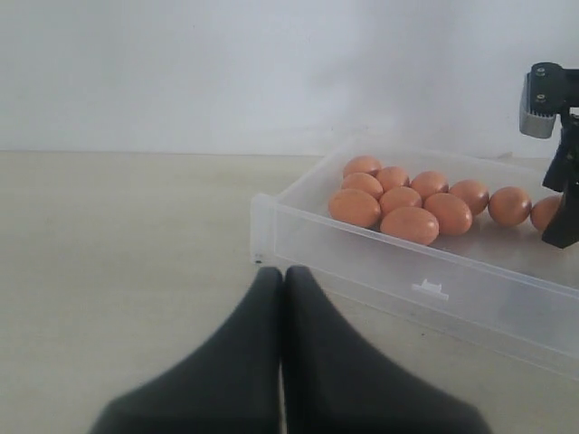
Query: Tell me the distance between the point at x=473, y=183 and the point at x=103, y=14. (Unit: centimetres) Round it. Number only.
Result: 46
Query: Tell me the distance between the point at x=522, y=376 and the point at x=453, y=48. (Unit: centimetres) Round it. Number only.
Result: 38
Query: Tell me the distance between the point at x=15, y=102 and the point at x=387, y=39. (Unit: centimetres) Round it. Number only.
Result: 49
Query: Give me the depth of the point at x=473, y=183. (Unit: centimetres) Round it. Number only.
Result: 45
